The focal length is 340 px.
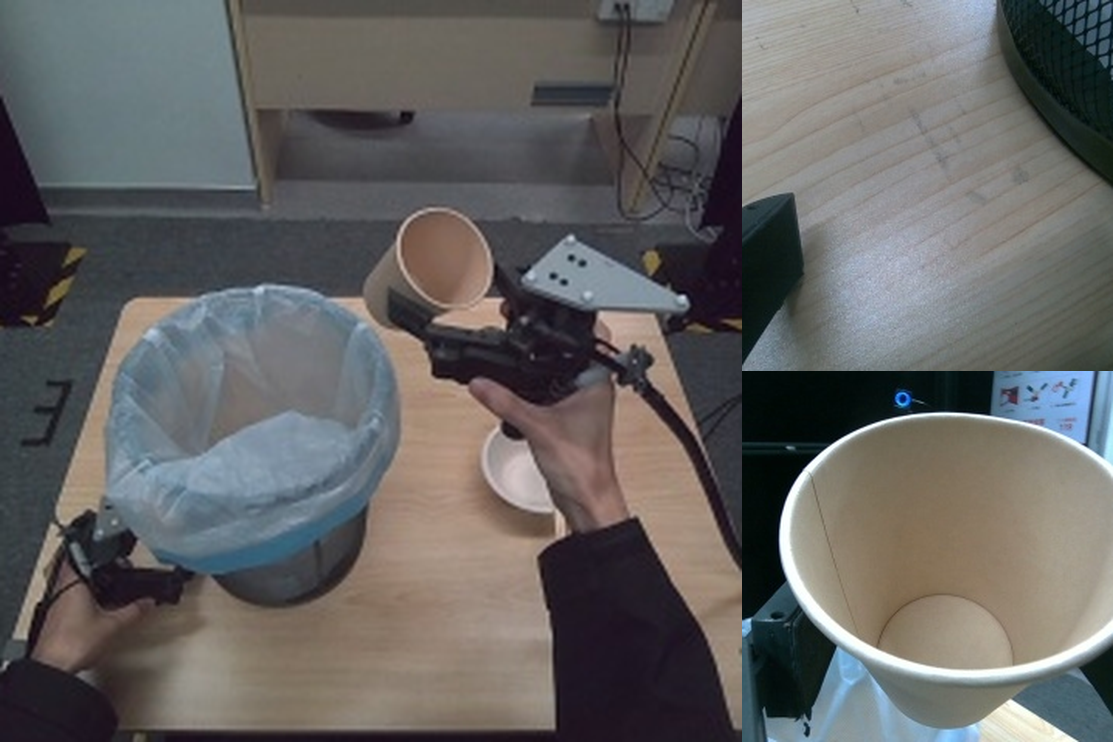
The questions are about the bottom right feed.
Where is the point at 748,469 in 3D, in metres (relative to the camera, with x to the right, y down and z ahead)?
(-0.606, -0.297, 1.119)

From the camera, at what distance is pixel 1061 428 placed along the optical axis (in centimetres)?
142.3

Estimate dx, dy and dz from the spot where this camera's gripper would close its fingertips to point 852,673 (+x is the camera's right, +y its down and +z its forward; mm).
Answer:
(-78, 106, 210)

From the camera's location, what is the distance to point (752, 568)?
1.221 meters

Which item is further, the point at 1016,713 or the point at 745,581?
the point at 745,581

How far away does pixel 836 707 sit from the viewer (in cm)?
33.2

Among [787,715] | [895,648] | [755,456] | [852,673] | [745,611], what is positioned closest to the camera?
[787,715]

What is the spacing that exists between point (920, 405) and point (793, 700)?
5.122 feet

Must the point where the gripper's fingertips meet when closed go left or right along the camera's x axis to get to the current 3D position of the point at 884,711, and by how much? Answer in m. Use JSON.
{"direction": "left", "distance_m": 0.047}

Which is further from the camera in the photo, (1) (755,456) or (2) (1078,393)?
(2) (1078,393)

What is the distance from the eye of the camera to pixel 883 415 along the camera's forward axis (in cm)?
140.7

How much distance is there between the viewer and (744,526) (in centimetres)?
116.1

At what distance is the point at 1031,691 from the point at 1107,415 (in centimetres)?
117.6

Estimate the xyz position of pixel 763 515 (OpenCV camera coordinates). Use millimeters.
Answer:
(-594, -148, 1194)

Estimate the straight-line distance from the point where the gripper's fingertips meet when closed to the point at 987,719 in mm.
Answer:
530

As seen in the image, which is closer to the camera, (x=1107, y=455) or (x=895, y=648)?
(x=895, y=648)

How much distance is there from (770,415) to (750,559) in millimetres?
510

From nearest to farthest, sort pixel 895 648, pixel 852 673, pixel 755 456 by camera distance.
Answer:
pixel 895 648 < pixel 852 673 < pixel 755 456

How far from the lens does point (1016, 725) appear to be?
1.799 feet

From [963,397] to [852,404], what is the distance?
477mm

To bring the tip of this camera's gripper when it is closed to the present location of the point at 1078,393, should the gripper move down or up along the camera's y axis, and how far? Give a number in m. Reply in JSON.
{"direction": "up", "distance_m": 0.652}

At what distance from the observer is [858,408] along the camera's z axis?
4.351 ft

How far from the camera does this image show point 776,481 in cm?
119.3

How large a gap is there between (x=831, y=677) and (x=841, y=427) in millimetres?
1182

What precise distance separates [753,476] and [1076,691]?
5.153 feet

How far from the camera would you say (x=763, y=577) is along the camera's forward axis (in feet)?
4.122

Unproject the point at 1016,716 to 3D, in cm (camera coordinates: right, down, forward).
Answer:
(14.9, 27.0, 56.7)
